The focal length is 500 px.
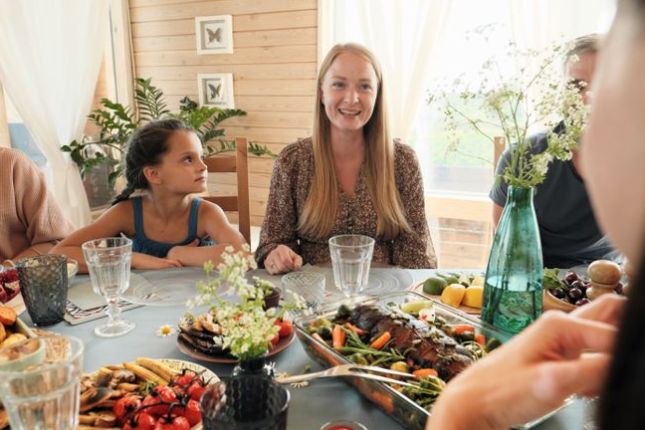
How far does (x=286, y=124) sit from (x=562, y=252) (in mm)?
2517

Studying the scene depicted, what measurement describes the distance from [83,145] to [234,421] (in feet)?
12.7

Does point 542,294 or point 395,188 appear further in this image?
point 395,188

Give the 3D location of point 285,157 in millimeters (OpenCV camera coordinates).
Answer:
(-162, -249, 2170)

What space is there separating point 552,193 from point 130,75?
3857 mm

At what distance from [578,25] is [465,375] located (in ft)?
10.8

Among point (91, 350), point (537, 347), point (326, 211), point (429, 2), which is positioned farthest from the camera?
point (429, 2)

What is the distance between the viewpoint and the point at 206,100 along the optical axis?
14.0ft

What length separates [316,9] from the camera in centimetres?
374

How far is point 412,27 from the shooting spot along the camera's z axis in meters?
3.49

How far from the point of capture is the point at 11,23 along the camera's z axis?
12.5 feet

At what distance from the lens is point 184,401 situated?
0.82 metres

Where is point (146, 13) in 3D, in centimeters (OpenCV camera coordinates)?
(-155, -178, 442)

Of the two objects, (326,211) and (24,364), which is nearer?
(24,364)

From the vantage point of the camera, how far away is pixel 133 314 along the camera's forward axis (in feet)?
4.26

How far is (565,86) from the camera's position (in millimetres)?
1006

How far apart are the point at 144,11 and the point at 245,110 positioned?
135 centimetres

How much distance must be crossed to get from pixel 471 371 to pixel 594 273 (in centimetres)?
95

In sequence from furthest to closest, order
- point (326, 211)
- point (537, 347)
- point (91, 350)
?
point (326, 211)
point (91, 350)
point (537, 347)

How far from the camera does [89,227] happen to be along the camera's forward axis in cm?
200

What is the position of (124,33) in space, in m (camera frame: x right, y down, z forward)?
(-1.76, -1.62, 4.48)

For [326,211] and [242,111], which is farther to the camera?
[242,111]

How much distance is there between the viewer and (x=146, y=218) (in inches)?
86.9
